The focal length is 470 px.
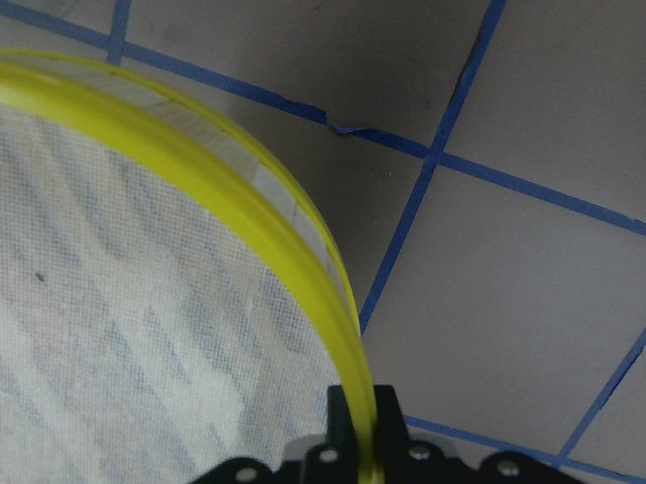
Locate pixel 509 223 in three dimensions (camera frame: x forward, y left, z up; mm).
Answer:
(366, -141, 12)

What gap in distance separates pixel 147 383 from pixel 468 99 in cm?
27.8

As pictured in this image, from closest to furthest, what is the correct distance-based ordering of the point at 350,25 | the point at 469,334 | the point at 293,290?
the point at 293,290
the point at 350,25
the point at 469,334

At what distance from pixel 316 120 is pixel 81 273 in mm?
221

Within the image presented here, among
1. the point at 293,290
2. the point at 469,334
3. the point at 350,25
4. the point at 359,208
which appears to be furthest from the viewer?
the point at 469,334

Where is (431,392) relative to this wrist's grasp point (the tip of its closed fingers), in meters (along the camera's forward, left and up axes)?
(0.267, -0.083, -0.081)

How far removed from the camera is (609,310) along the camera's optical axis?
39.4 centimetres

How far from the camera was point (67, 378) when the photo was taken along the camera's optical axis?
165 millimetres

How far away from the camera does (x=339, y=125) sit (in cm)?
33.9

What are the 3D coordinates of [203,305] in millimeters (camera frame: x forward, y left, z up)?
(157, 42, -22)

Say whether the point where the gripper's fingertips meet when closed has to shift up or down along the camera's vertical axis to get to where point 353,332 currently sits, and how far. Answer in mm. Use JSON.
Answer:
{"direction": "up", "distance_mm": 35}

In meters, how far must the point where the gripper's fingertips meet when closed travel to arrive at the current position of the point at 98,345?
0.09

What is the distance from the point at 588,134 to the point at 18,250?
1.171 feet

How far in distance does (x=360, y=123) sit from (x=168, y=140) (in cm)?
24.6

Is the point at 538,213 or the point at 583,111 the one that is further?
the point at 538,213

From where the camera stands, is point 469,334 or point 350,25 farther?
point 469,334

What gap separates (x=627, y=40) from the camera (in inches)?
12.50

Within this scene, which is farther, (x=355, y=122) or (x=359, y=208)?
(x=359, y=208)

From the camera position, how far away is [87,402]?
0.554 ft

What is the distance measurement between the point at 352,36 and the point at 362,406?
263 mm

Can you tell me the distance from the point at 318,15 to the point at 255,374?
248mm

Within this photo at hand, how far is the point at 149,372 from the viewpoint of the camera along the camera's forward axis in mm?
165

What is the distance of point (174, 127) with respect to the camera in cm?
11.4

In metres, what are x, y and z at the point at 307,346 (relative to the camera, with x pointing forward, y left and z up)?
(0.160, 0.007, -0.037)

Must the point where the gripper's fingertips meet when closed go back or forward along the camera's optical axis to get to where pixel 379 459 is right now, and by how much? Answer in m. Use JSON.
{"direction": "back", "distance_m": 0.026}

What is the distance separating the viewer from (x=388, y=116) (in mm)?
337

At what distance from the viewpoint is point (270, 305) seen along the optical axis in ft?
0.51
